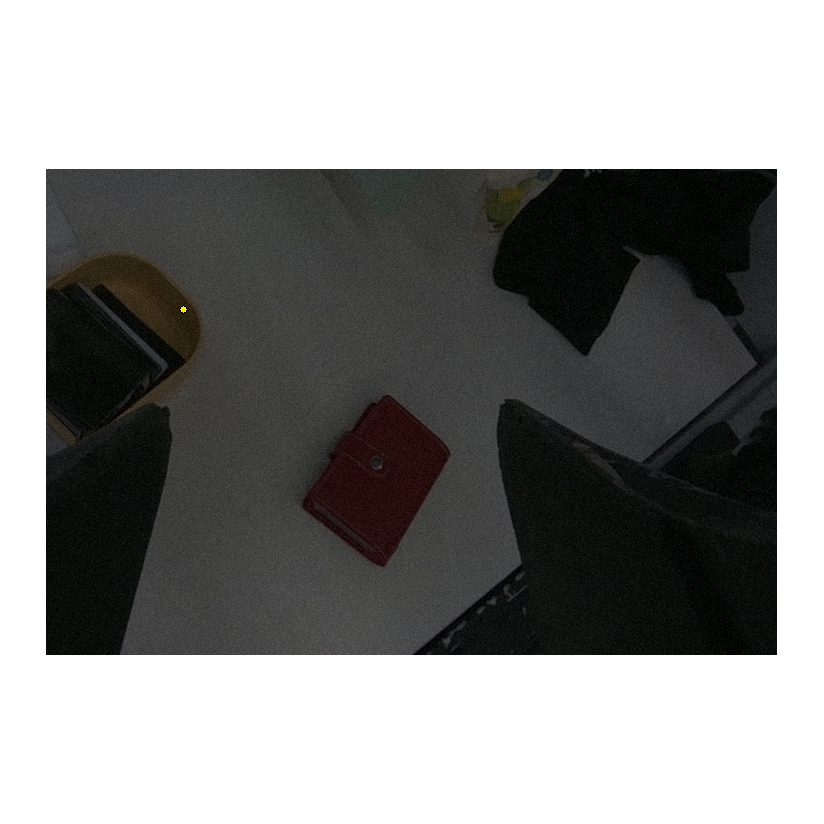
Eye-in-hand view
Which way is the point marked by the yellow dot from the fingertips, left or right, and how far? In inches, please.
Left 4.3 in.
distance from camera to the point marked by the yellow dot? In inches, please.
16.2 in.
